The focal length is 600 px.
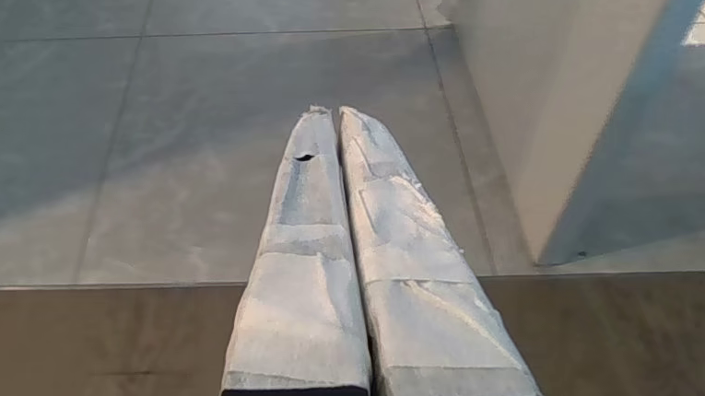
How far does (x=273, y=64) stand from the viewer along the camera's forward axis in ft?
3.950

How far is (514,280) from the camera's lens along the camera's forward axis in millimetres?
909

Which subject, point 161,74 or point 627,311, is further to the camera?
point 161,74

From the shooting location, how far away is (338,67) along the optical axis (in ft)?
3.968

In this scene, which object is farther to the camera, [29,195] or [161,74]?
[161,74]

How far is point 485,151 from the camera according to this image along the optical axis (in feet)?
3.526

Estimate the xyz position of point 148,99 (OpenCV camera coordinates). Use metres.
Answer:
(-0.396, -0.189, 1.112)

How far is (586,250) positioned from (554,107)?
0.810ft

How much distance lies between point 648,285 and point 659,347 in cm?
9.8

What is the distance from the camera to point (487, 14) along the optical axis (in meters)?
1.092

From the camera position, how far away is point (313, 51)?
1.238m

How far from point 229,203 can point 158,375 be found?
298 mm

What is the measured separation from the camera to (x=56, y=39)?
1224 millimetres

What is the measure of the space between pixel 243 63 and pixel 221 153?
0.861 ft

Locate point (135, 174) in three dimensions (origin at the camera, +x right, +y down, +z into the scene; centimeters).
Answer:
(-37.2, -3.9, 98.7)

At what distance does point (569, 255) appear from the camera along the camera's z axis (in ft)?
3.092

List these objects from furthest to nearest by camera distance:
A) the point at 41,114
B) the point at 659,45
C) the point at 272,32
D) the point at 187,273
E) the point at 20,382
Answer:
the point at 272,32, the point at 41,114, the point at 187,273, the point at 20,382, the point at 659,45

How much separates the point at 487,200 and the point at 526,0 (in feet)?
1.032

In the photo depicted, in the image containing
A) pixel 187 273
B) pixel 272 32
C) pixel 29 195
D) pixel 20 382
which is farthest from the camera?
pixel 272 32

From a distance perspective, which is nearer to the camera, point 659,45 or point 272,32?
point 659,45

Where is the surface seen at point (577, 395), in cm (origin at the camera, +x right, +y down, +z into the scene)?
(27.7, 24.7, 80.7)

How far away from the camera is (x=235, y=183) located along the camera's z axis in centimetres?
99.1

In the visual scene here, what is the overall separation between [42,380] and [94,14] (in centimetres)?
87.5
